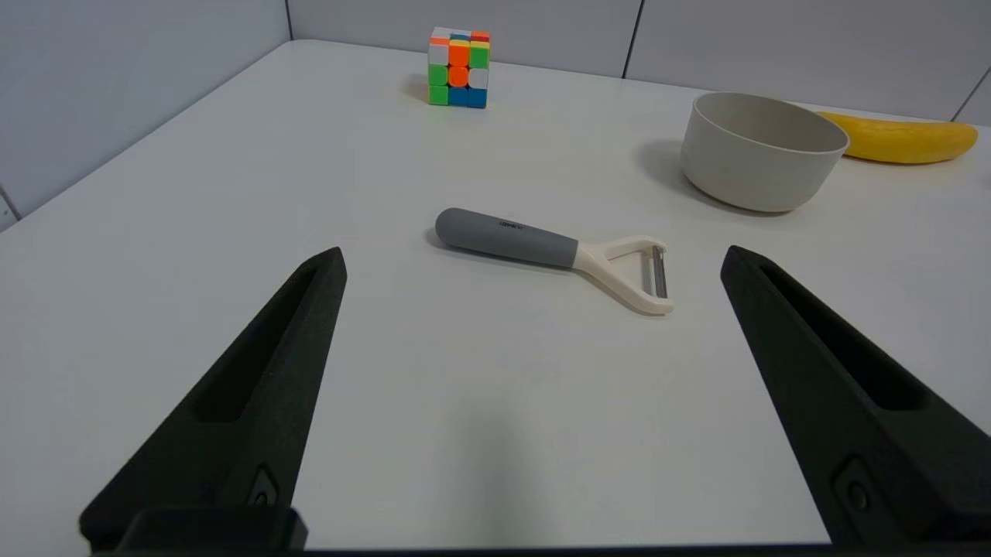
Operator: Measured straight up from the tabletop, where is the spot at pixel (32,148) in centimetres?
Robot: 3.1 cm
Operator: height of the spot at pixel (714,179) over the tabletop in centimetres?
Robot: 1.9 cm
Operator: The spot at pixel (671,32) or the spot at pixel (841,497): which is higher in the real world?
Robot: the spot at pixel (841,497)
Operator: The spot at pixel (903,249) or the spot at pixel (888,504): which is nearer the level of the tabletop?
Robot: the spot at pixel (903,249)
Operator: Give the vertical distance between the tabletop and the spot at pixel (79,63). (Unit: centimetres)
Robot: 6.2 cm
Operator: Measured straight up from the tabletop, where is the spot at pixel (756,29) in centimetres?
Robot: 7.0 cm
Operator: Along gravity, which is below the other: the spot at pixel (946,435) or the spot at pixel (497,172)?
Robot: the spot at pixel (497,172)
